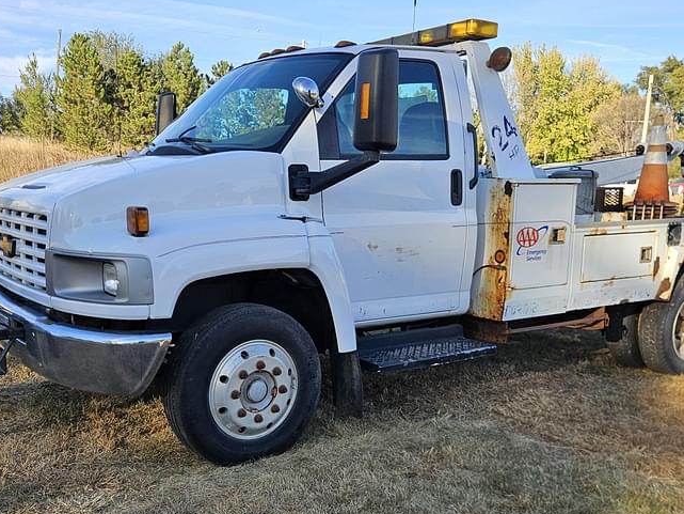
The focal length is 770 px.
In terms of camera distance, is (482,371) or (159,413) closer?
(159,413)

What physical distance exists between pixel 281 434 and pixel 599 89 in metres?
31.4

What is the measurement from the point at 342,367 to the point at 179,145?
64.8 inches

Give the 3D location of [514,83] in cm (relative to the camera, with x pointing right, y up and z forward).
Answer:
(596, 593, 2727)

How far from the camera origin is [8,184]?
4.86 metres

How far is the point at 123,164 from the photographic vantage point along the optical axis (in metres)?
4.34

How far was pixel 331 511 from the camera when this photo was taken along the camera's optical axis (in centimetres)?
355

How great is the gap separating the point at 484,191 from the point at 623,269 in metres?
1.49

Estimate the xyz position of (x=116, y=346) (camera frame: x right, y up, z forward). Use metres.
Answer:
(-1.10, -0.44, 3.70)

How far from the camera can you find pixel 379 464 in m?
4.16

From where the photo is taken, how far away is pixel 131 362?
3.72m

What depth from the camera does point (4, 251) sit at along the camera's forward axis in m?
4.48

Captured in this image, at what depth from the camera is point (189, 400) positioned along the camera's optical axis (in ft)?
12.8

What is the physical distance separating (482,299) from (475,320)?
0.64ft

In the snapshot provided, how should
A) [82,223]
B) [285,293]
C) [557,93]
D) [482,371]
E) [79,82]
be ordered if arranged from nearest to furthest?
[82,223], [285,293], [482,371], [557,93], [79,82]

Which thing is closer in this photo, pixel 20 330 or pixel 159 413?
pixel 20 330

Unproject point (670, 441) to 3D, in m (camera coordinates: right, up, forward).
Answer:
(2.07, -1.17, 4.81)

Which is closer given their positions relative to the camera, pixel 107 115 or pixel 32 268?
pixel 32 268

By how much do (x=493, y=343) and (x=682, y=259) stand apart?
2103mm

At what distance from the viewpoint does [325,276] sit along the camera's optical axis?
427cm

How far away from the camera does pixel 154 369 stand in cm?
377

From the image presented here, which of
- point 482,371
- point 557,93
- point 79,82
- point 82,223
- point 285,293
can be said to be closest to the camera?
point 82,223

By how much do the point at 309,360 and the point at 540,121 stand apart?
81.8 ft
